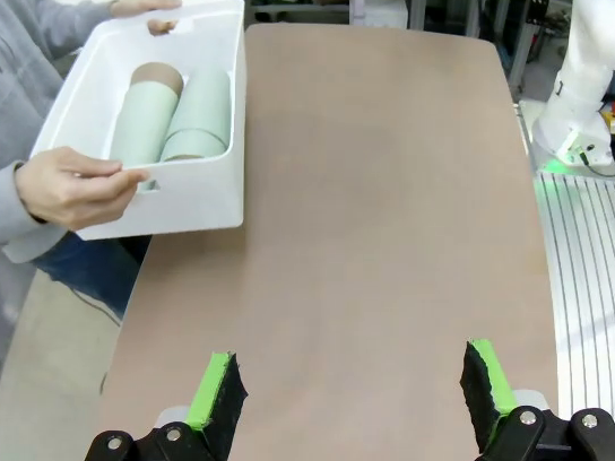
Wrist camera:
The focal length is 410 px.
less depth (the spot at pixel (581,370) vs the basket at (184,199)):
basket at (184,199)
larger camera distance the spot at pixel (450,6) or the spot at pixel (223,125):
spot at pixel (450,6)
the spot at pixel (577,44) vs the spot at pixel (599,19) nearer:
spot at pixel (599,19)
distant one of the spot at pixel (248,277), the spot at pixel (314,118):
spot at pixel (314,118)
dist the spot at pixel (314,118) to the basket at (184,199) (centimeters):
36.3
